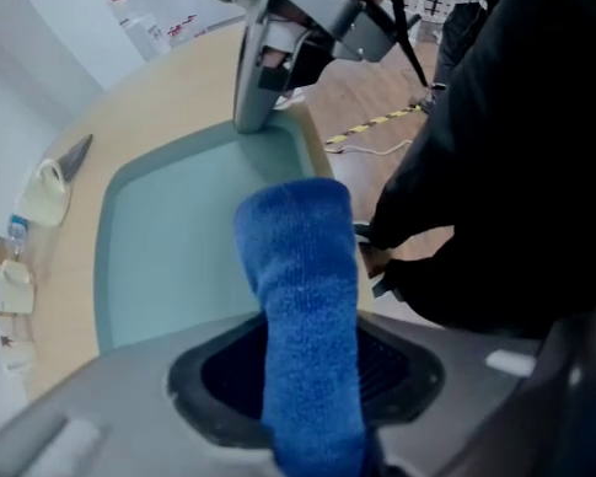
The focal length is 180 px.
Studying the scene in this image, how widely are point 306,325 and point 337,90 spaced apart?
1.549 meters

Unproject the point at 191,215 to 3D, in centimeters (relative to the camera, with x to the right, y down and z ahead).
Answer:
(-9.4, -1.9, 14.7)

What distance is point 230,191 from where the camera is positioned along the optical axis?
0.149 meters

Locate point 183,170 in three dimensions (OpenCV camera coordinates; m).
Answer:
(-0.117, -0.068, 0.161)

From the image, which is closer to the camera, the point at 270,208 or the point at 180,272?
the point at 270,208

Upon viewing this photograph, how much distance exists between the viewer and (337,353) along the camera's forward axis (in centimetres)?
6.7

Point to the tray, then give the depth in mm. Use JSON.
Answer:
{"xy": [171, 239], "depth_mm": 144}

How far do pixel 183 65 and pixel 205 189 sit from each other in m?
0.324

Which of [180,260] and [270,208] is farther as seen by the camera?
[180,260]

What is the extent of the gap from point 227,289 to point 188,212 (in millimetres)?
79

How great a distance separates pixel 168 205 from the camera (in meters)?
0.153

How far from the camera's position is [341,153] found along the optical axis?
990 millimetres

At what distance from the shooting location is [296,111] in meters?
0.156

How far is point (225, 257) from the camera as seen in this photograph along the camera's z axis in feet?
0.444

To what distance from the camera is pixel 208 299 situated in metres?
0.129

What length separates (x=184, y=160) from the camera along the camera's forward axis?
0.164 m

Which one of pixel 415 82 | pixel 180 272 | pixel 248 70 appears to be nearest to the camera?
pixel 248 70

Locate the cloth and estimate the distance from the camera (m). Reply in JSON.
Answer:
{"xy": [299, 275], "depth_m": 0.080}

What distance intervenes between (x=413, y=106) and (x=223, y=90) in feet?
4.898
